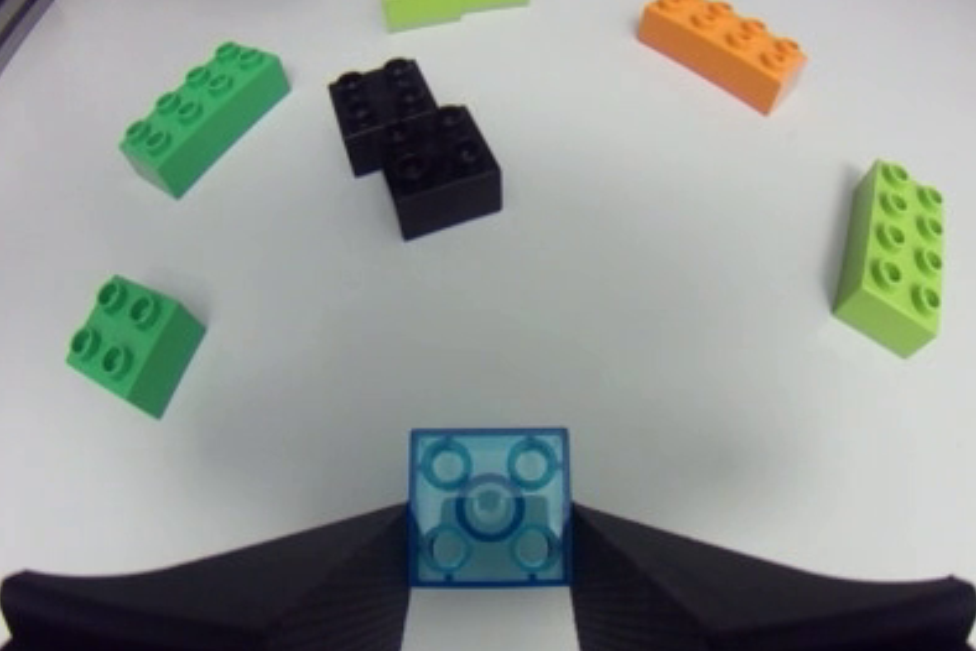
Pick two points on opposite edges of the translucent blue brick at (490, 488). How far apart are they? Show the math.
True size ≈ 3.0 cm
Edge pixels: (490, 429), (490, 585)
Apparent size = 585 - 429 = 156 px
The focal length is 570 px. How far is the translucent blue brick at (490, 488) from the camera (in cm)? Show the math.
Distance from the camera = focal length · true size / apparent size = 570 · 3.0 / 156 = 11.0 cm
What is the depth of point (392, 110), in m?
0.163
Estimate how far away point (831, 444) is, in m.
0.140
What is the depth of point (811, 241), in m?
0.165
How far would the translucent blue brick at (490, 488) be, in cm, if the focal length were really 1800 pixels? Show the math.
Distance from the camera = focal length · true size / apparent size = 1800 · 3.0 / 156 = 34.6 cm
